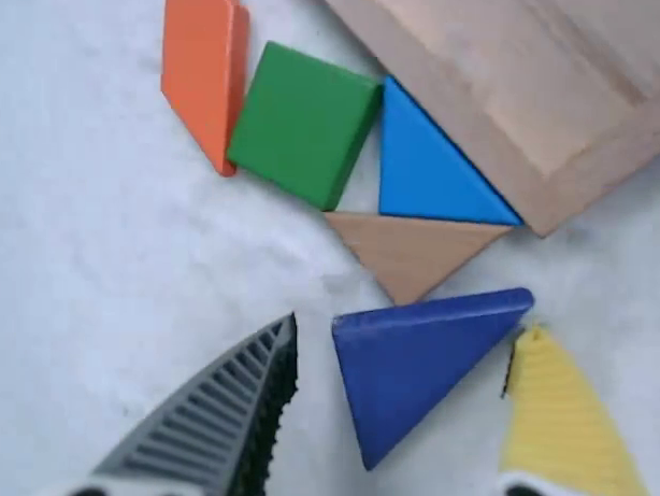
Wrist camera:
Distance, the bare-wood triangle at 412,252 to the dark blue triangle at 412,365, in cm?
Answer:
2.7 centimetres
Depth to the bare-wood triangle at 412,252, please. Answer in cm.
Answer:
12.0 centimetres
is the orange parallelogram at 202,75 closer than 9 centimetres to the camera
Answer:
no
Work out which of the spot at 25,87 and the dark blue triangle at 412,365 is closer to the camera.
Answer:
the dark blue triangle at 412,365
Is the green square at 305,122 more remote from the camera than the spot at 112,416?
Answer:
no
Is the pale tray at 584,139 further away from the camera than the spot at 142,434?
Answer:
yes
